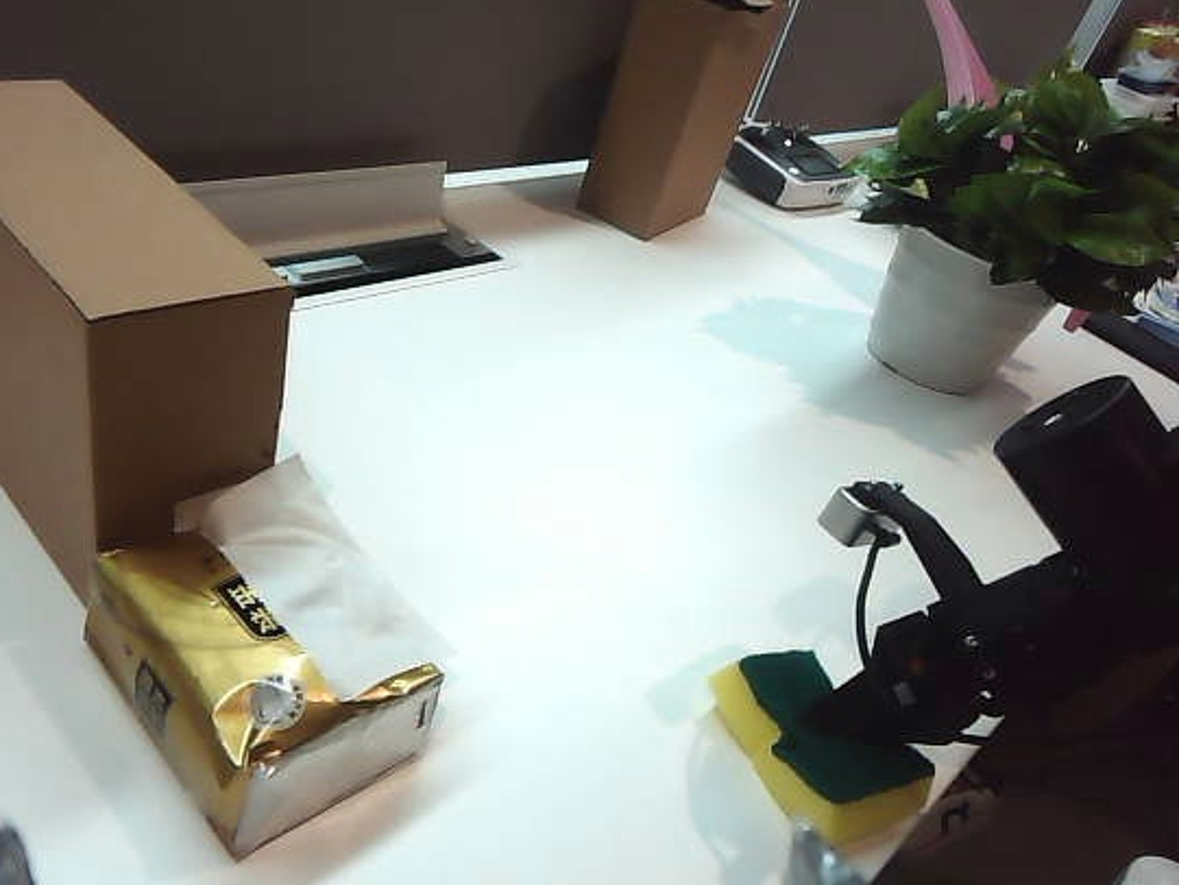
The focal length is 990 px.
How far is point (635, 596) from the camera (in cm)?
59.6
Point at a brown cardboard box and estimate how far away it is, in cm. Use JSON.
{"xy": [101, 334], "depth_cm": 38.0}
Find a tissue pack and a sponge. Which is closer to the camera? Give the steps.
Tissue pack: pixel (242, 711), depth ~ 39.1 cm
Sponge: pixel (853, 787), depth ~ 47.4 cm
Compare the depths: 39.1 < 47.4
Answer: tissue pack
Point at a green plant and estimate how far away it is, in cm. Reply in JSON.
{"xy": [1055, 188], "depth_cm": 76.4}
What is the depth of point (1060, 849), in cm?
152.8
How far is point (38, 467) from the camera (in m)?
0.47
